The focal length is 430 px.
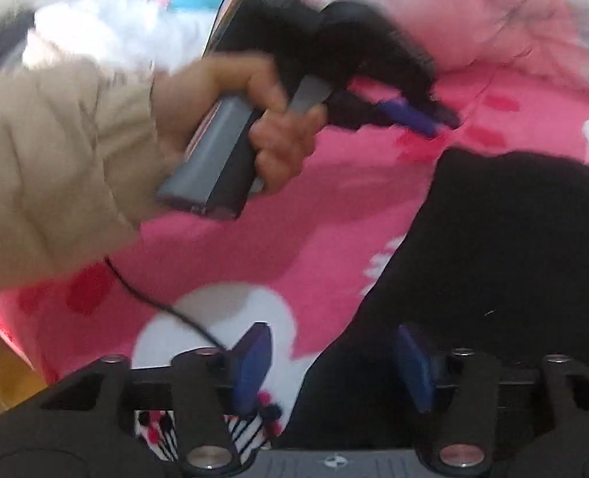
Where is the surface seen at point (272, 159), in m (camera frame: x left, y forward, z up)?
(0.011, 0.218, 0.040)

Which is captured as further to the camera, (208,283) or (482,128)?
(482,128)

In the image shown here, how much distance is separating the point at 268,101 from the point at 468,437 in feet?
0.631

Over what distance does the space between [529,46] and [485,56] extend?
0.204 ft

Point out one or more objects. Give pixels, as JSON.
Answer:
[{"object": "beige sleeve", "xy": [11, 180]}, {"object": "black garment", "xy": [571, 272]}, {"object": "pink flowered bed sheet", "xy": [352, 203]}, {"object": "black cable", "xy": [158, 304]}]

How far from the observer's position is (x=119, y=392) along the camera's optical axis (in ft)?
0.249

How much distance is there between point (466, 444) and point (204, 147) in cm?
18.1

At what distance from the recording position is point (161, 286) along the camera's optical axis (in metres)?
0.232

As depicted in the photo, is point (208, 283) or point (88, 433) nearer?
point (88, 433)

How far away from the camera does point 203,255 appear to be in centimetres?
24.4

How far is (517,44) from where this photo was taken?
1.449ft

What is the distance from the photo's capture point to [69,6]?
1.507 ft

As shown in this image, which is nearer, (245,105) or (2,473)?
(2,473)

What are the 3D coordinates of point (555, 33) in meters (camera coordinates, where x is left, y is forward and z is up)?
(-0.303, 0.398, 0.244)

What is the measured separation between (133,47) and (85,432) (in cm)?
50.9

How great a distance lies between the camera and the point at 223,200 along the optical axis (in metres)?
0.205

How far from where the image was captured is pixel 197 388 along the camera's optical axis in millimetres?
80

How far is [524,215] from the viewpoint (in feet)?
0.672
